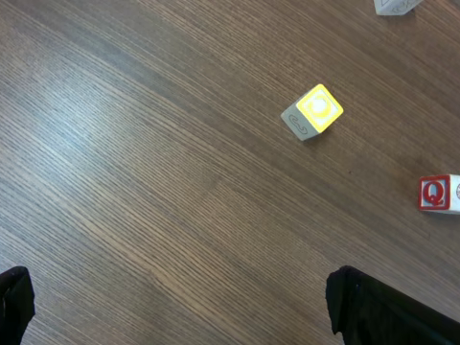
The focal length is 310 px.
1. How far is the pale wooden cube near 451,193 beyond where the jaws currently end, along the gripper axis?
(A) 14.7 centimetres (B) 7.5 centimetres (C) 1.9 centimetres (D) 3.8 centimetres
A
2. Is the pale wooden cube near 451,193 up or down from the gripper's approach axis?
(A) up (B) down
B
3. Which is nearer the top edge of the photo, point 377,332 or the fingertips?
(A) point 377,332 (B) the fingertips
B
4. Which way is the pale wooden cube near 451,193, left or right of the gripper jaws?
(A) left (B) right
B
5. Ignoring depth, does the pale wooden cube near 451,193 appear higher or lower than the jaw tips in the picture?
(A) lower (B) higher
B
